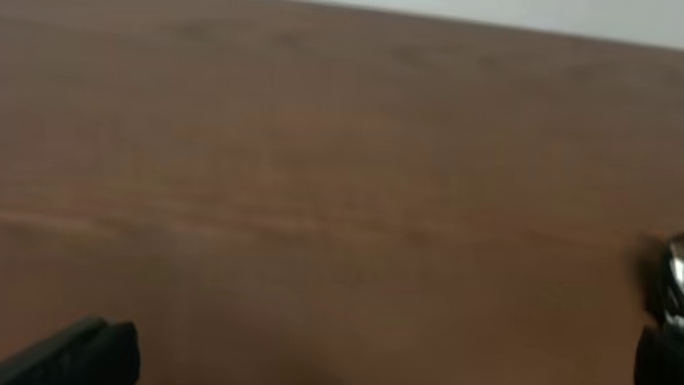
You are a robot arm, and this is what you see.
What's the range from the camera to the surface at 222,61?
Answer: 466 millimeters.
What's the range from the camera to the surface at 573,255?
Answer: 353 millimeters.
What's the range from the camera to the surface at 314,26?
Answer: 546 millimeters.
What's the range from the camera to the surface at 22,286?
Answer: 280 millimeters.
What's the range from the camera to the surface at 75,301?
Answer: 277 millimeters.
